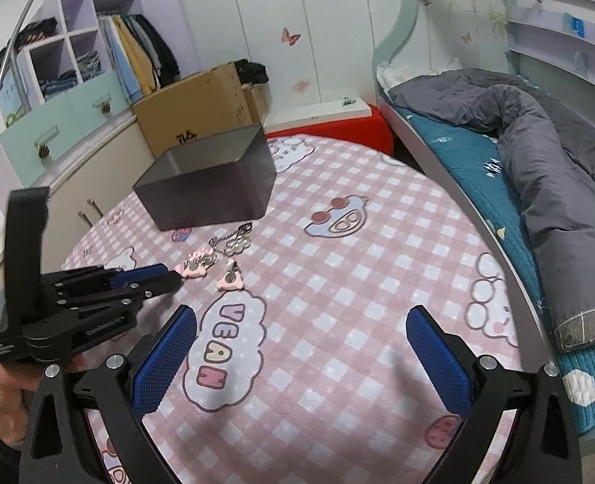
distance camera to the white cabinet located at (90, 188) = 72 centimeters
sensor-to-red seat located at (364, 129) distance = 133 centimeters
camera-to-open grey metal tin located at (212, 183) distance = 23 centimeters
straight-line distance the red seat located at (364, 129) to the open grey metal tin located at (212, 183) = 132 centimeters
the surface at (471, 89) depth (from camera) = 91 centimeters
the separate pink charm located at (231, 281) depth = 20 centimeters
